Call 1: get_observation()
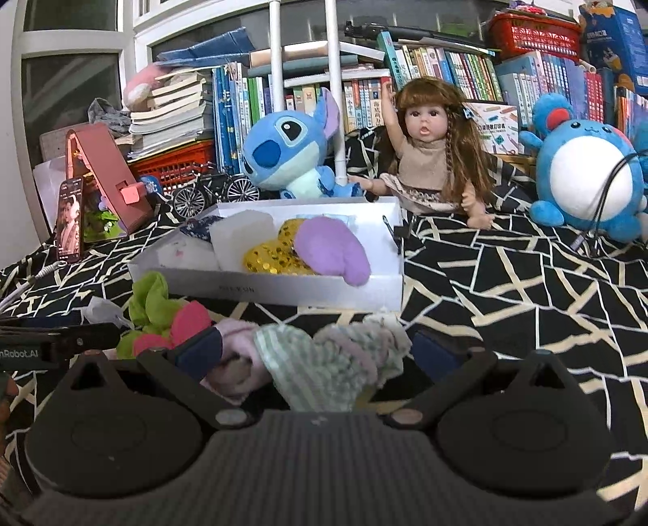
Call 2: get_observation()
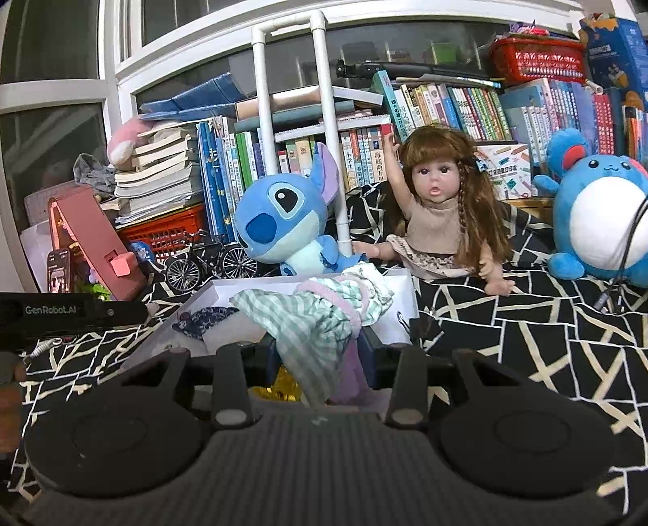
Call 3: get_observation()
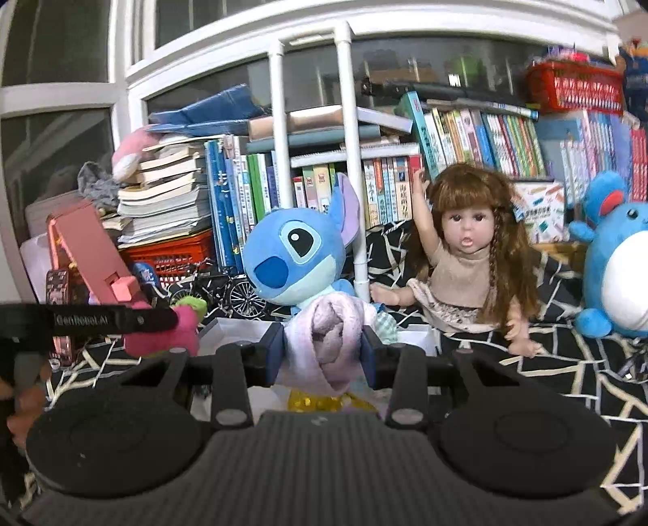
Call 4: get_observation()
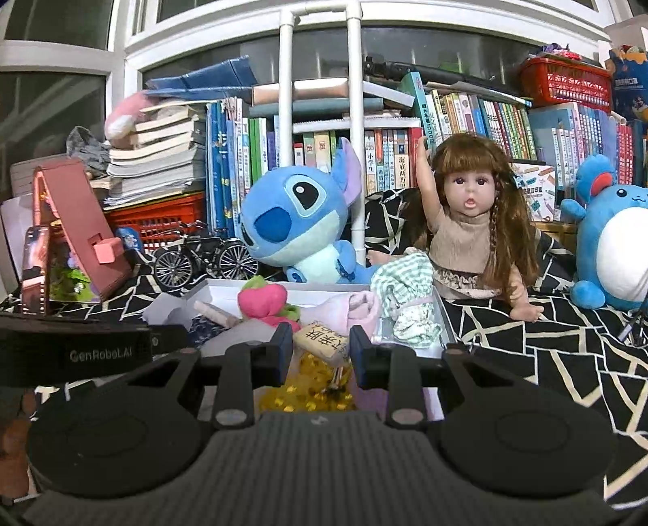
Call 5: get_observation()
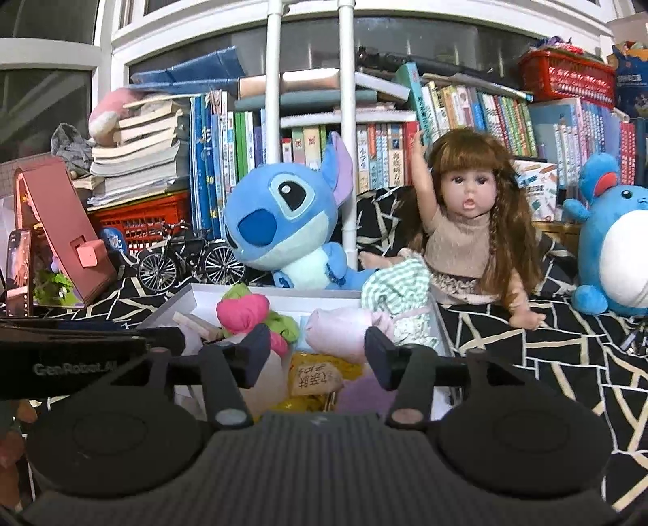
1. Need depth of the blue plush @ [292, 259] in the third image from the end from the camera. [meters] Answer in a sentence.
It's about 0.356 metres away.
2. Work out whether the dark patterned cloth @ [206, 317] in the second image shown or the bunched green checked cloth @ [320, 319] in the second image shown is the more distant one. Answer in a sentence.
The dark patterned cloth is the farther one.
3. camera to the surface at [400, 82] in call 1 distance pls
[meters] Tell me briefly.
About 0.487 metres.
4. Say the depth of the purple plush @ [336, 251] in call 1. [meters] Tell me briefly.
0.252 metres from the camera.
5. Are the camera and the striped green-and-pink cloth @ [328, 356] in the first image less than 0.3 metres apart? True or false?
true
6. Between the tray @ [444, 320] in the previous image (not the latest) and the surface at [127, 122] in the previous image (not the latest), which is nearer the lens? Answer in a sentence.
I'd say the tray @ [444, 320] in the previous image (not the latest).
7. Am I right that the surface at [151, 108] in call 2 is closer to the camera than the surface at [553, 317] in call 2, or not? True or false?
false
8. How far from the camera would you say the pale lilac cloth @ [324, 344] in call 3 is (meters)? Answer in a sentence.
It's roughly 0.129 metres from the lens.
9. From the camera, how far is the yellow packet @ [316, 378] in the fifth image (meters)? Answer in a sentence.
The depth is 0.181 metres.
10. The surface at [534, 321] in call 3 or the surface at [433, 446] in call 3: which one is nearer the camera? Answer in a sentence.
The surface at [433, 446] in call 3 is in front.
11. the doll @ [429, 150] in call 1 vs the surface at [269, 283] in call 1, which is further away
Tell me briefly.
Looks like the doll @ [429, 150] in call 1.
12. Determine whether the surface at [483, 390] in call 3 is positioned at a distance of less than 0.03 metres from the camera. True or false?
false
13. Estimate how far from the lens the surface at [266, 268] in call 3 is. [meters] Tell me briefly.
Close to 0.362 metres.
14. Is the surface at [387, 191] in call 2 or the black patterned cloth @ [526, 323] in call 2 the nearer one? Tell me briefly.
the black patterned cloth @ [526, 323] in call 2
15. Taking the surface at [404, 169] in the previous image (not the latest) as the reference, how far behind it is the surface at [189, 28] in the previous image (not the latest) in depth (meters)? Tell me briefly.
Something like 0.096 metres.
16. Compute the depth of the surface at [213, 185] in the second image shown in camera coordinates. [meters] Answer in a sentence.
It's about 0.520 metres away.
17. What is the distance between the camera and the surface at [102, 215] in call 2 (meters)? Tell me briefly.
Approximately 0.492 metres.
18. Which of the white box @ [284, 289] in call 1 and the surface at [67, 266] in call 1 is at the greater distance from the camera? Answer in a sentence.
I think the surface at [67, 266] in call 1.
